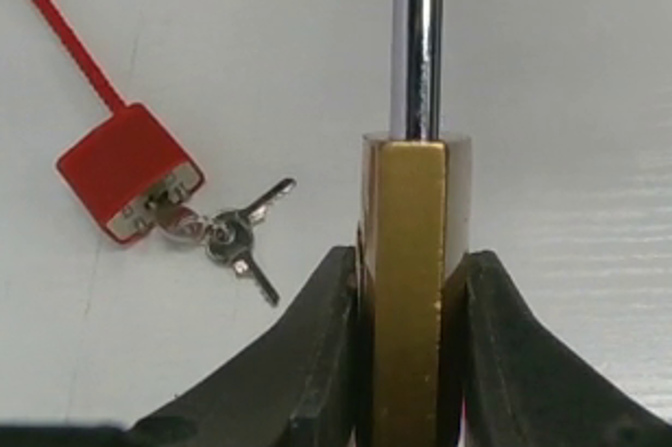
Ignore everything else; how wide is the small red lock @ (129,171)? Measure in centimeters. My estimate is 3.2 cm.
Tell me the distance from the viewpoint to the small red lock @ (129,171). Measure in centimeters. 25.4 cm.
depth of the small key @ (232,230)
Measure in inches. Estimated at 10.1 in.
